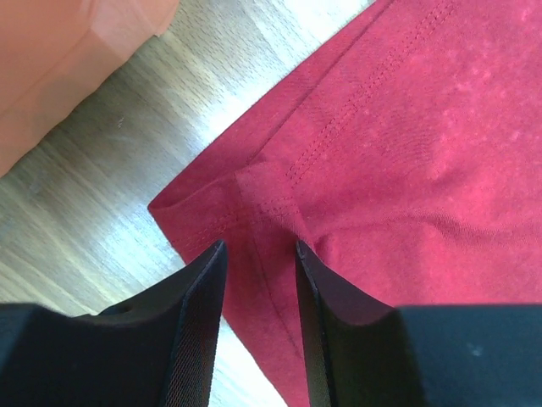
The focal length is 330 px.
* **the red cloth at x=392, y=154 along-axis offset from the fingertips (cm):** 5.1
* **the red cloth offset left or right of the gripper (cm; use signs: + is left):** -6.9
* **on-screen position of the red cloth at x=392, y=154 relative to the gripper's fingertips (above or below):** above
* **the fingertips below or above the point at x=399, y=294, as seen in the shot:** above
